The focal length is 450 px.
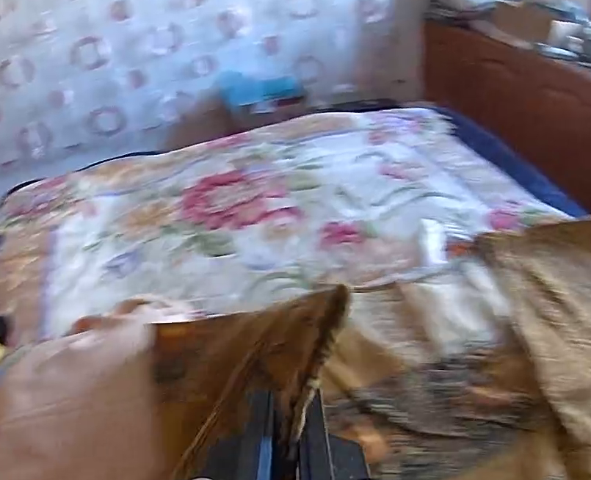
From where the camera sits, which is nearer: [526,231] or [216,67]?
[526,231]

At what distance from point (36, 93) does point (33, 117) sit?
10.6 centimetres

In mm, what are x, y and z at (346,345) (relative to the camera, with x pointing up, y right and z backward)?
(-79, 38, -336)

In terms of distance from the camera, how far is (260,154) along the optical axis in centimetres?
122.3

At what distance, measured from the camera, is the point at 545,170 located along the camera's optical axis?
1.600m

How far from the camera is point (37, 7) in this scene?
4.643 ft

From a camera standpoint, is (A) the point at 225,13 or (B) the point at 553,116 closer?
(B) the point at 553,116

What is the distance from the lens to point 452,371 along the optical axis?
309 mm

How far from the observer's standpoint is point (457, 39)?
1874mm

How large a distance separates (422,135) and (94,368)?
1226 mm

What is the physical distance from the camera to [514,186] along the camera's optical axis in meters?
1.062

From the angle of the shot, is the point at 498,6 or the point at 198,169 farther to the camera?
the point at 498,6

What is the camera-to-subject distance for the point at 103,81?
168.7 centimetres

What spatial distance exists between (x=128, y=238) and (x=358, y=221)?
0.492m

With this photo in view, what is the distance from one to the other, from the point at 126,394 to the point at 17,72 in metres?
1.811

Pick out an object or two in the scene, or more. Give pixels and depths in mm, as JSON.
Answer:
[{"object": "cluttered wooden cabinet", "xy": [578, 122], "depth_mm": 1385}]

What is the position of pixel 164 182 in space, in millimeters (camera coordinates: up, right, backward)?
(154, -337, -1146)

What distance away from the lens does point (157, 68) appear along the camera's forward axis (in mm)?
1755
